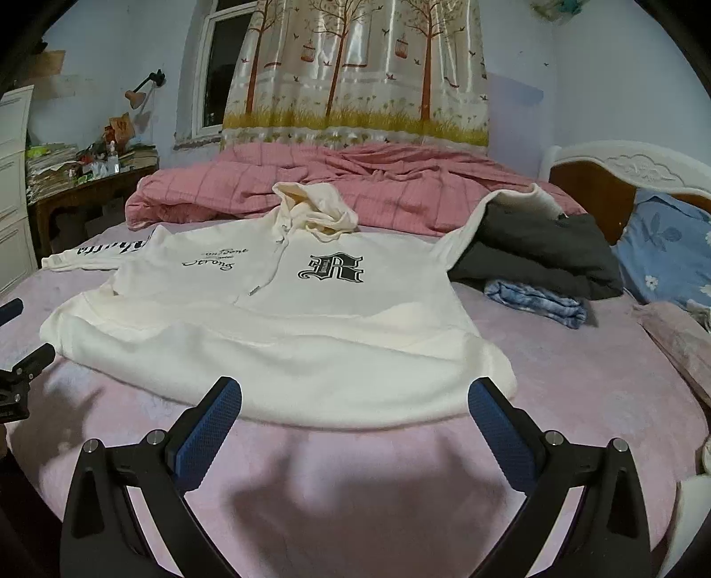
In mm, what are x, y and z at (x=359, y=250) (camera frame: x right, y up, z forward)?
(8, 100, 555)

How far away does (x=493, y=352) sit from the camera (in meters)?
0.23

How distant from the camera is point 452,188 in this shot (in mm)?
689

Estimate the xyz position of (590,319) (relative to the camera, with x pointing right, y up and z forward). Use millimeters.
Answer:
(441, -38, 370)

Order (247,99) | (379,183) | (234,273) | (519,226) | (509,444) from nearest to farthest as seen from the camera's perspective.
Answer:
(509,444) < (519,226) < (234,273) < (379,183) < (247,99)

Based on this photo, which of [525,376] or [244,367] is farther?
[525,376]

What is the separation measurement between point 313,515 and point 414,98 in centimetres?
145.9

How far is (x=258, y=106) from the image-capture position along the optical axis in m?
1.02

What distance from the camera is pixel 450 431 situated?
0.18 meters

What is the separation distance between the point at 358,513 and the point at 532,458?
11.8 cm

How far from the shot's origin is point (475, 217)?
0.40m

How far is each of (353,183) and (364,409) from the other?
0.71m

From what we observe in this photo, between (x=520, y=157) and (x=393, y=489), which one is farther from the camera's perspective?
(x=520, y=157)

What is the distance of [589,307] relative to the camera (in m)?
0.41

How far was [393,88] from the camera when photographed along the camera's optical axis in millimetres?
970

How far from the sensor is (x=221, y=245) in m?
0.54

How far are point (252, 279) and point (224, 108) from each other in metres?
1.64
